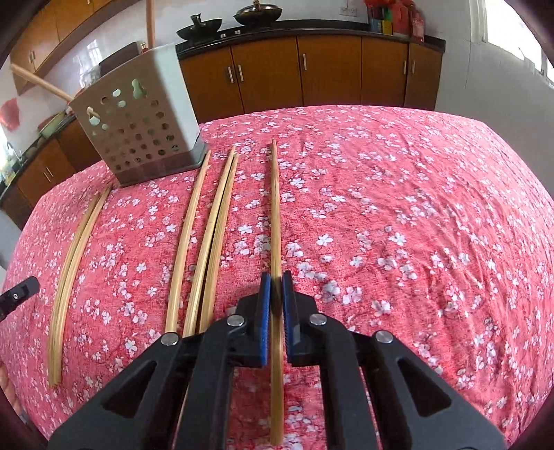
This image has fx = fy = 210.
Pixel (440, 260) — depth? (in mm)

121 mm

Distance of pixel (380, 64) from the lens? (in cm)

97.7 cm

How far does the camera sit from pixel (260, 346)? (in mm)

63 mm

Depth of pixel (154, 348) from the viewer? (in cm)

5.4 cm

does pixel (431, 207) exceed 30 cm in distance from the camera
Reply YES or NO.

NO

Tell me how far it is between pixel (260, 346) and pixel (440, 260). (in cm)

13.9 cm

